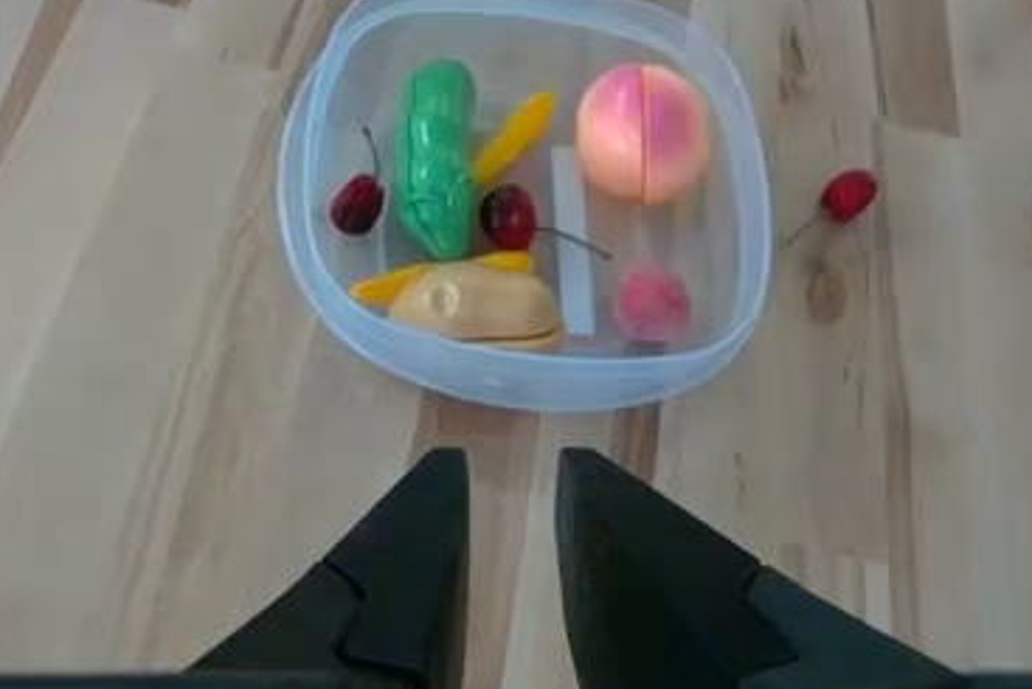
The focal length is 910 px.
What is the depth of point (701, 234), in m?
0.36
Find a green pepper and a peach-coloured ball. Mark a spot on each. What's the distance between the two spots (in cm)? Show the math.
Green pepper: at (434, 187), depth ~ 32.8 cm
Peach-coloured ball: at (642, 113), depth ~ 33.7 cm
Gap in the image plane ~ 8.2 cm
Depth gap = 33.7 - 32.8 = 0.9 cm
Straight-line distance = sqrt(gap in the image plane**2 + depth gap**2) = sqrt(8.2**2 + 0.9**2) = 8.2 cm
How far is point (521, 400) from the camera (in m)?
0.29
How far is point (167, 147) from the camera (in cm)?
35.8
